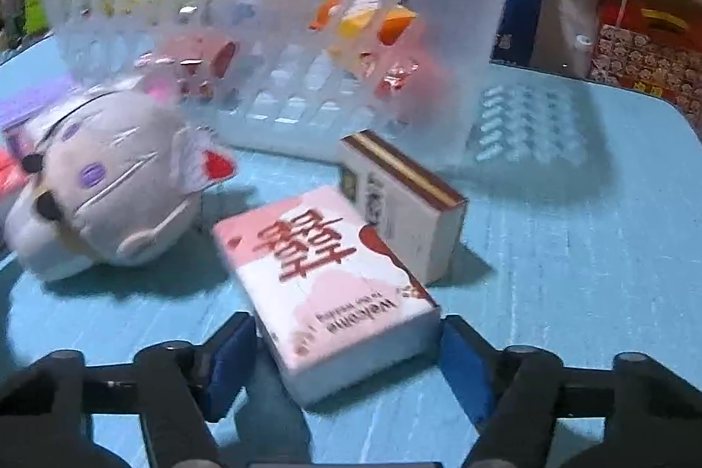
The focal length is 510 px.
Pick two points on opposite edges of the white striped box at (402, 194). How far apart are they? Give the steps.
Physical size: about 6.1 cm
Edge pixels: (351, 135), (453, 253)
Apparent size = sqrt((453 - 351)^2 + (253 - 135)^2) = 156 px
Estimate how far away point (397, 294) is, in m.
0.149
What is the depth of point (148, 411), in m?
0.071
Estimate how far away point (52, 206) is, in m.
0.157
